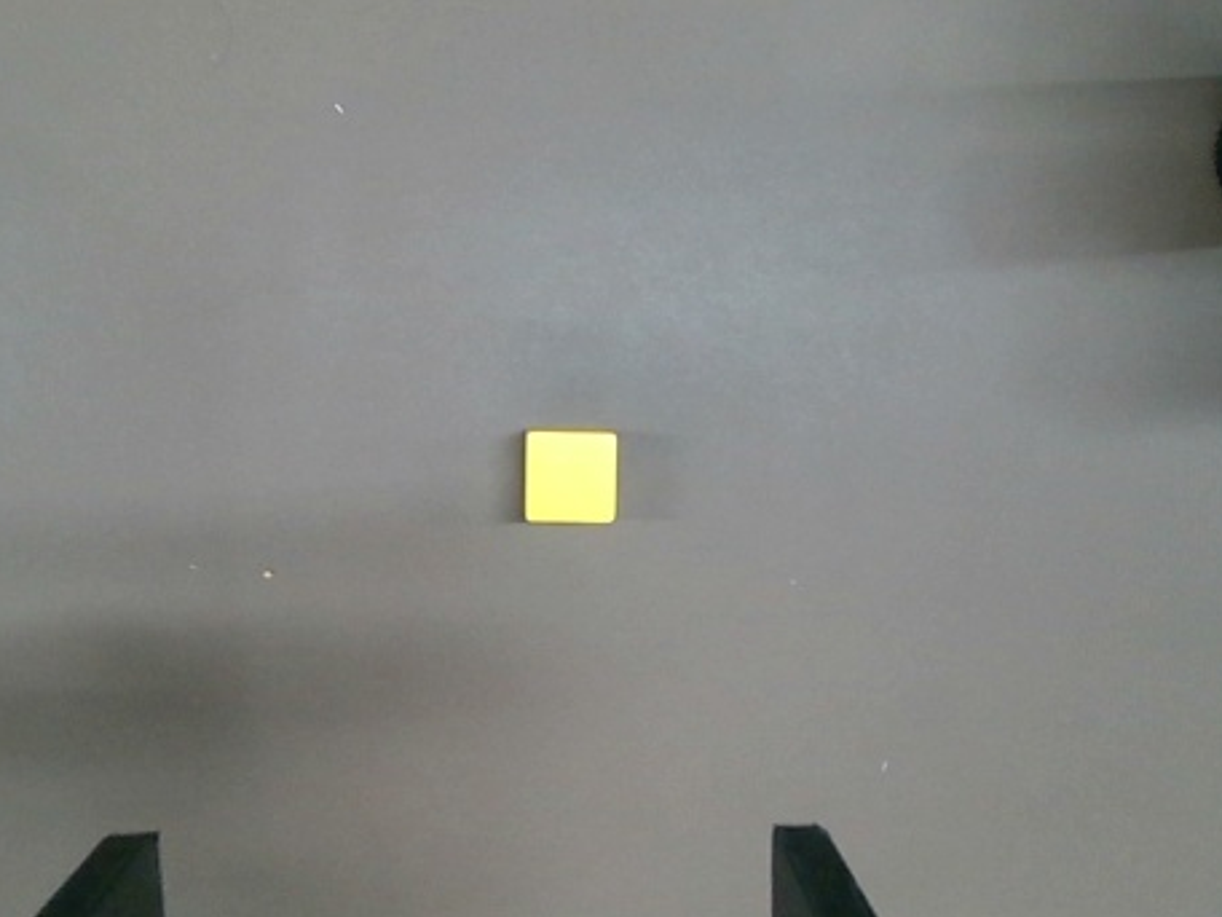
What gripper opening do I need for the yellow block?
~5.4 cm
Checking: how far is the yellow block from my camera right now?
~56.5 cm
